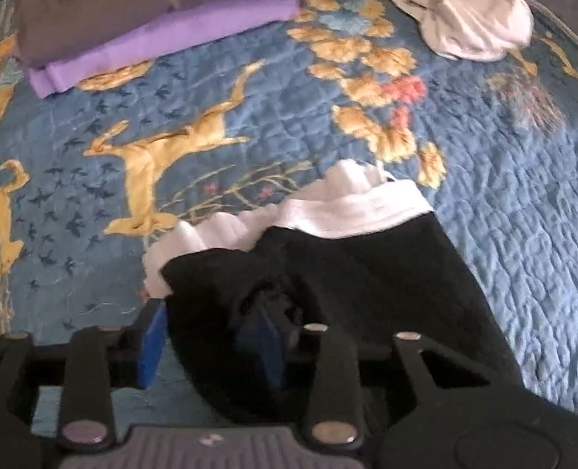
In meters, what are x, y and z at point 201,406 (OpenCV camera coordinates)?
(-0.046, 0.097, 0.225)

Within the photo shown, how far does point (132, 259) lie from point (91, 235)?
0.116 ft

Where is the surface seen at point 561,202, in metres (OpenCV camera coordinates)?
(0.253, -0.023, 0.337)

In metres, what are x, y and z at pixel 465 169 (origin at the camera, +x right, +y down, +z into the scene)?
(0.145, -0.050, 0.328)

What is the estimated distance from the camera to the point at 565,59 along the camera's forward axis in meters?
0.474

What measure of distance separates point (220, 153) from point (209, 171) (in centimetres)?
1.7

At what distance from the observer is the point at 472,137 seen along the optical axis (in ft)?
1.137

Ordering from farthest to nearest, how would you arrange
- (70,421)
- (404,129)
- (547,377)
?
(404,129) > (547,377) > (70,421)

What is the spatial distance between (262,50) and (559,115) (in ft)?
1.087

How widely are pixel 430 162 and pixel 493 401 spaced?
0.904 feet

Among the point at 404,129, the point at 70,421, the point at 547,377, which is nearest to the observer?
the point at 70,421

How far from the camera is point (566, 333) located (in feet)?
0.928

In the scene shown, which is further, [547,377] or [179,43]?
[179,43]

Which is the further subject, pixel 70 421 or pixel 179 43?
pixel 179 43

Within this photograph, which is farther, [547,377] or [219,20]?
[219,20]

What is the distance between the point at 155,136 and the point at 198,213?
2.92 inches

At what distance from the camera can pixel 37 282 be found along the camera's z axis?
249 millimetres

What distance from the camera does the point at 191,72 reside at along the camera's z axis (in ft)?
1.099

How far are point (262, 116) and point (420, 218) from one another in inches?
5.71

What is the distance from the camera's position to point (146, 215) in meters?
0.273

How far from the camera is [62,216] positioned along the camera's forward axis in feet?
0.879

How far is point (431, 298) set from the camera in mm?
224

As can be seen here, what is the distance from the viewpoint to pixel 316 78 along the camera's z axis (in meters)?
0.347
